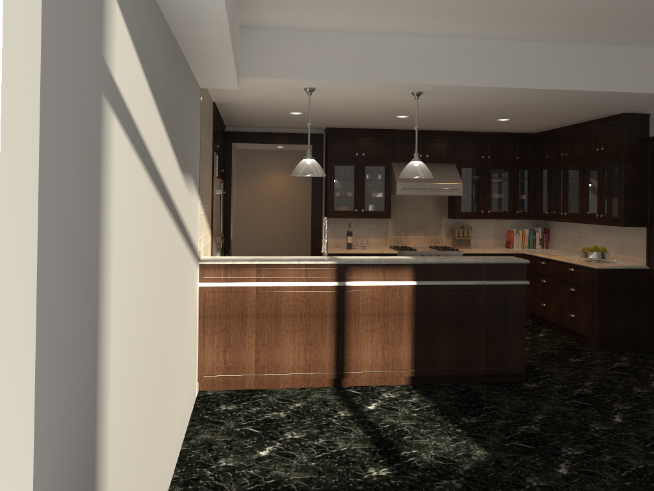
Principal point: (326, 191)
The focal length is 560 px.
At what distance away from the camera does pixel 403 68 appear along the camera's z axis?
4.77 meters

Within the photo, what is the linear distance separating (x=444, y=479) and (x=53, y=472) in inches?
101

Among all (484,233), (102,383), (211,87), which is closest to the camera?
(102,383)

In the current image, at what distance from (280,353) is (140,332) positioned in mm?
2576

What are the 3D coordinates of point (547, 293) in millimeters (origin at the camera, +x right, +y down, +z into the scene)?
(2814, 1298, 7210)

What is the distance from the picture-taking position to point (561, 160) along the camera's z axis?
294 inches

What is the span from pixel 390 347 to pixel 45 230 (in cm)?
397

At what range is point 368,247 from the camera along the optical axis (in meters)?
8.17

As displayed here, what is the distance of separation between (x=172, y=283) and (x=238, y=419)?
151cm

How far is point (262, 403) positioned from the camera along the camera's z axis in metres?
4.41

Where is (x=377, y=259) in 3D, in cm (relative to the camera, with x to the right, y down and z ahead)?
(43, 58, 481)

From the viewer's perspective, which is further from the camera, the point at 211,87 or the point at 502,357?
the point at 502,357

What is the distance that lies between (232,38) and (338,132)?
4.52 m

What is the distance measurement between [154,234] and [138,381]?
65cm

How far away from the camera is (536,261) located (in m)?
7.50

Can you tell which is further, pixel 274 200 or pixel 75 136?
pixel 274 200

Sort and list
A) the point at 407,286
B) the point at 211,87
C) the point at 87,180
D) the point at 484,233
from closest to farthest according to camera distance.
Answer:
the point at 87,180 → the point at 211,87 → the point at 407,286 → the point at 484,233

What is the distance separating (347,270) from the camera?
478 centimetres

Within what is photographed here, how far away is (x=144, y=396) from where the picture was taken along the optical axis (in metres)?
2.37

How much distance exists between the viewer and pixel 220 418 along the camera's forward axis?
4.11m

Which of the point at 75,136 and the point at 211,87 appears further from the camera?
the point at 211,87

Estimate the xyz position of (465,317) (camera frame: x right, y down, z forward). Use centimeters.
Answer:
(120, 109, 491)

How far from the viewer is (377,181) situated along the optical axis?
7889 millimetres
